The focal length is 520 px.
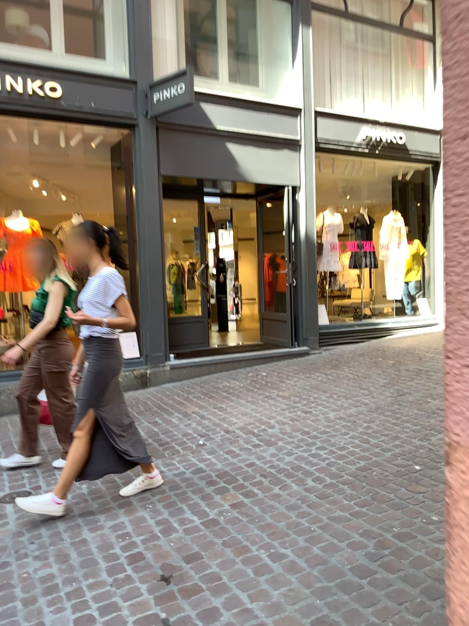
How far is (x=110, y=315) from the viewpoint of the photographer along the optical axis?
2.97 meters

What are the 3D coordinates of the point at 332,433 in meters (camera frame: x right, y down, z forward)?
(0.73, 0.92, 3.93)

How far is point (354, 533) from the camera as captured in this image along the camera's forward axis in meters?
2.46

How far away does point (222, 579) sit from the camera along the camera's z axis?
2.21 m

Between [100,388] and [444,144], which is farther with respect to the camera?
[100,388]

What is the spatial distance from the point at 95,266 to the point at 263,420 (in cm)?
212

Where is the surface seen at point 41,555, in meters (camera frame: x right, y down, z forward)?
(-0.96, 1.20, 2.57)

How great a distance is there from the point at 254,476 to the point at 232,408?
1.68m

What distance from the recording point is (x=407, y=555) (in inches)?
88.3

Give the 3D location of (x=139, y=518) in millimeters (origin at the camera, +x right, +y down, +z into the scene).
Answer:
(-526, 1132, 2846)

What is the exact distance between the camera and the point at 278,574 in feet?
7.23

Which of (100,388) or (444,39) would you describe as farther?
(100,388)

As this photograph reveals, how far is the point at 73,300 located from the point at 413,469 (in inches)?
95.8

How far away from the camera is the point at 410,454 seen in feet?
10.9

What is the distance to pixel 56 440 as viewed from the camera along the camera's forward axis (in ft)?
12.9

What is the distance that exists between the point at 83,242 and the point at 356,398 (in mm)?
2969

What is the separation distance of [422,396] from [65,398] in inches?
119

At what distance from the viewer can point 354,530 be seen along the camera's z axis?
2.49 meters

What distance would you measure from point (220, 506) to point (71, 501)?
36.7 inches

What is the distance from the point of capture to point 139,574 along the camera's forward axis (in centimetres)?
230
